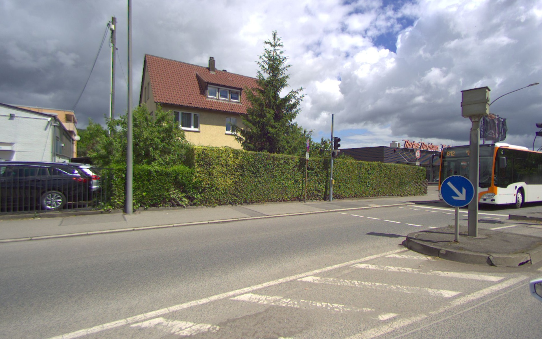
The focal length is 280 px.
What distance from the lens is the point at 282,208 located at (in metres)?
10.7

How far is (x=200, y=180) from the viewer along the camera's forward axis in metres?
10.4

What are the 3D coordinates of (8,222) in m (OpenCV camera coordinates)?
(-6.75, 1.23, 7.08)

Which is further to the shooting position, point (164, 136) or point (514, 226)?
point (164, 136)

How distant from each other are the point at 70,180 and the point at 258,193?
6.62 meters

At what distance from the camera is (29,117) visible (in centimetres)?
2337

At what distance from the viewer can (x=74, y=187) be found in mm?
8937

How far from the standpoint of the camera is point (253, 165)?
456 inches

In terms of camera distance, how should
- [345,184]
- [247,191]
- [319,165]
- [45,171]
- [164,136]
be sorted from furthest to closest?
[345,184] → [319,165] → [247,191] → [164,136] → [45,171]

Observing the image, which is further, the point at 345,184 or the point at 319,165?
the point at 345,184

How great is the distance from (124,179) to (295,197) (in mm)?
7258

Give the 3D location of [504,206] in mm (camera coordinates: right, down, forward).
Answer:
(11106, 1586, 13312)

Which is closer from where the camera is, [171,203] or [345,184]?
[171,203]

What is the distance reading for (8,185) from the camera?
7.56 metres

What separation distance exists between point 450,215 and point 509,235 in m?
3.90

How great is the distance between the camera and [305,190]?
1339 centimetres

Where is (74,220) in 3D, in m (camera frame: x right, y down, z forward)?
(-5.37, 1.27, 7.51)

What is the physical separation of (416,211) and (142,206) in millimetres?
10104

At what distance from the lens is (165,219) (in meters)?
8.11

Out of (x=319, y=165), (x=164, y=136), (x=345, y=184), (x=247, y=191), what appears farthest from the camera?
(x=345, y=184)

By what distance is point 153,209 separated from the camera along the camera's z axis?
9.40 metres

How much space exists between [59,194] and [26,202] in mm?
791

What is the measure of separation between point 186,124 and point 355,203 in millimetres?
16108
